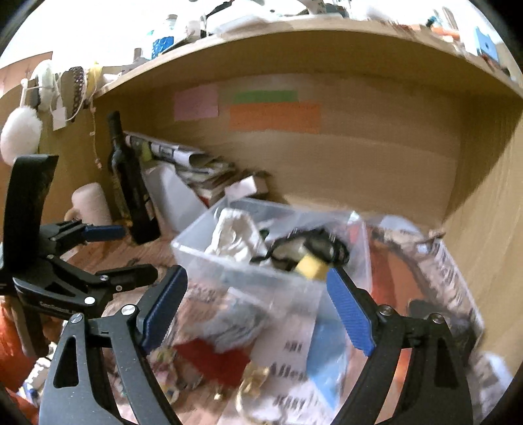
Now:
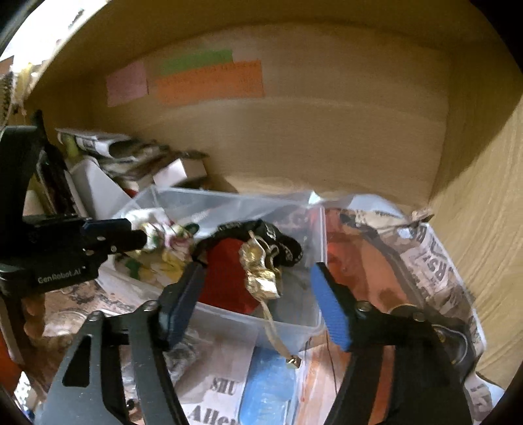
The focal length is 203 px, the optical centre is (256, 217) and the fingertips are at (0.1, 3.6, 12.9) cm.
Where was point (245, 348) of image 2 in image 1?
[310, 319]
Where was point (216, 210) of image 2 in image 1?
[280, 220]
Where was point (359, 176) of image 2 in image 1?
[388, 200]
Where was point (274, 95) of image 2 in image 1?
[330, 133]
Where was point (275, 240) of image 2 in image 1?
[333, 244]
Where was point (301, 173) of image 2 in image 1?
[345, 195]
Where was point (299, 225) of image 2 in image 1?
[341, 237]
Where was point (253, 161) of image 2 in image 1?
[308, 183]
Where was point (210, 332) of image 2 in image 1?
[283, 306]
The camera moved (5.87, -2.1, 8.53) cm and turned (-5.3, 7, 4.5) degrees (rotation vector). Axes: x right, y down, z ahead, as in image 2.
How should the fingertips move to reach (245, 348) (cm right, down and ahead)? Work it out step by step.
Match in image 1: (310, 319)
Lens distortion: too large to triangulate
Depth: about 16.5 cm
Right of the camera: about -1.0 cm
Down from the camera: about 12.7 cm
Offset = (right, down, depth) - fingertips = (-1.0, 12.7, 16.5) - (0.1, 3.6, 12.9) = (-1.1, 9.1, 3.6) cm
Between the fingers? no
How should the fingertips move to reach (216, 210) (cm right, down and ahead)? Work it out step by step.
Match in image 1: (280, 220)
Lens distortion: small
With the camera's turn undone = (280, 220) rotated by (5.3, -7, -4.5) degrees = (255, 200)
Disparity in x = 255 - 216 = 39 px
Pixels from centre = 255 - 256 = -1 px
Depth = (focal length * move right - pixels from centre * move ahead) / disparity = (203 * 5.87 - (-1) * 8.53) / 39 = (1191.61 - (-8.53)) / 39 = 1200.14 / 39 = 30.8 cm
Right of the camera = (x - centre x) * depth / focal length = (216 - 256) * 30.8 / 203 = -6.1 cm
Down from the camera = (y - centre y) * depth / focal length = (210 - 217) * 30.8 / 203 = -1.1 cm
Offset = (right, down, depth) - fingertips = (-6.1, -1.1, 30.8) - (0.1, 3.6, 12.9) = (-6.2, -4.7, 17.9) cm
Between the fingers? no
